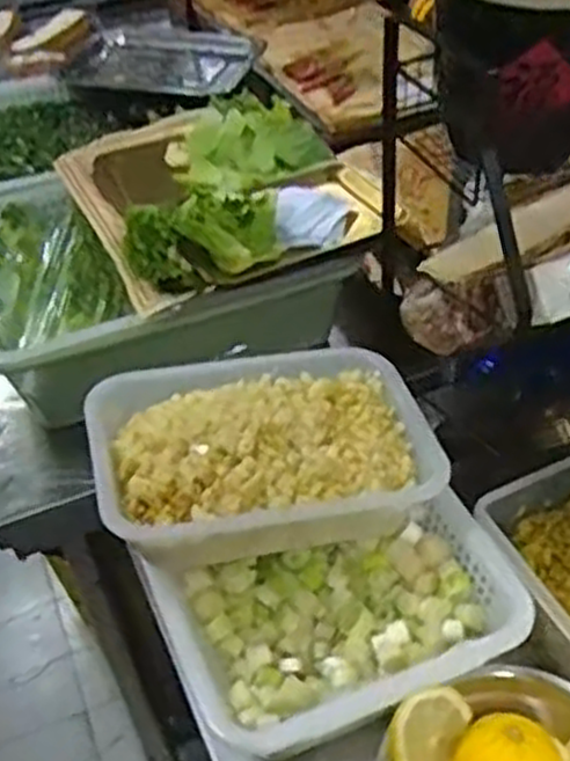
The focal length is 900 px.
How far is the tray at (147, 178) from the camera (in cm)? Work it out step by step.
Edge pixels: (103, 247), (341, 165)
Real size ≈ 25.7 cm
Apparent size = sqrt((341 - 103)^2 + (247 - 165)^2) = 252 px
Depth = focal length * real size / apparent size = 900 * 25.7 / 252 = 91.8 cm
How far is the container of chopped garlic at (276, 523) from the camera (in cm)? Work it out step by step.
Edge pixels: (94, 486), (430, 429)
Real size ≈ 26.4 cm
Apparent size = sqrt((430 - 94)^2 + (486 - 429)^2) = 341 px
Depth = focal length * real size / apparent size = 900 * 26.4 / 341 = 69.7 cm
